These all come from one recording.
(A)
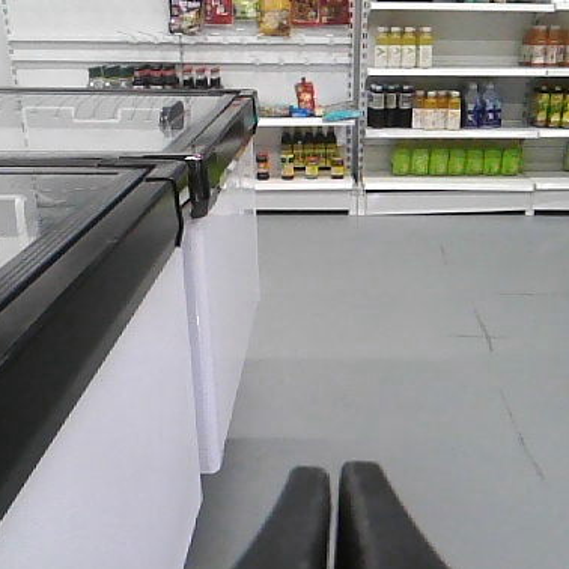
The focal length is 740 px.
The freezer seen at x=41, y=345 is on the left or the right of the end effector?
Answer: left
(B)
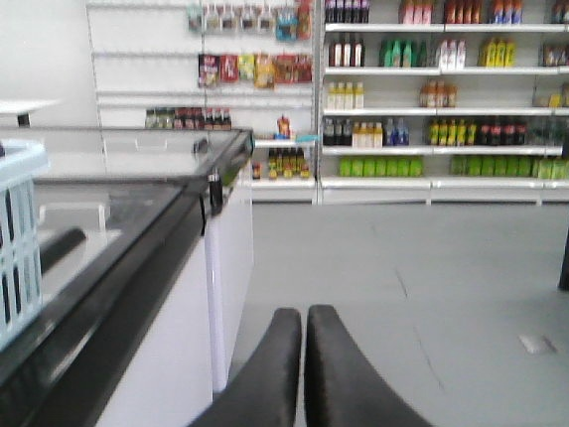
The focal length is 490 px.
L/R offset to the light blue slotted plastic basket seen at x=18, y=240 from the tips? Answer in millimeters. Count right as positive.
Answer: -227
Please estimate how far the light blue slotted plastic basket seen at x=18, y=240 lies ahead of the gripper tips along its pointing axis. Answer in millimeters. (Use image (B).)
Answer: 267
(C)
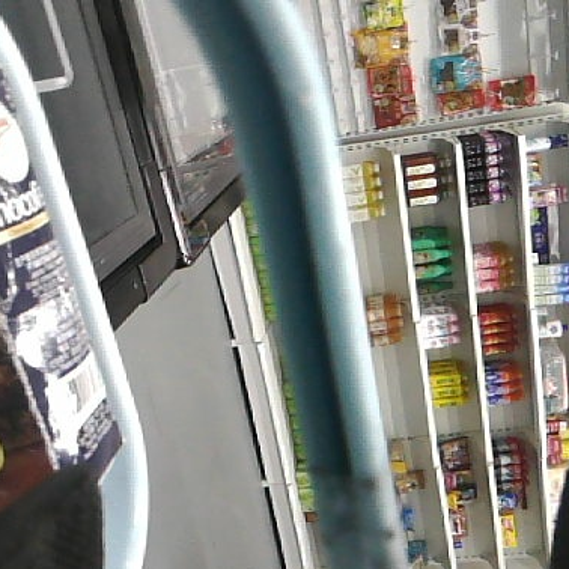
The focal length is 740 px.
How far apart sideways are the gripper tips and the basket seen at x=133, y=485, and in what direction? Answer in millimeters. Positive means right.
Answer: -73
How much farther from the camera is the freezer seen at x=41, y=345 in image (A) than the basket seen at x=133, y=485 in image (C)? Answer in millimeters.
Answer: 187
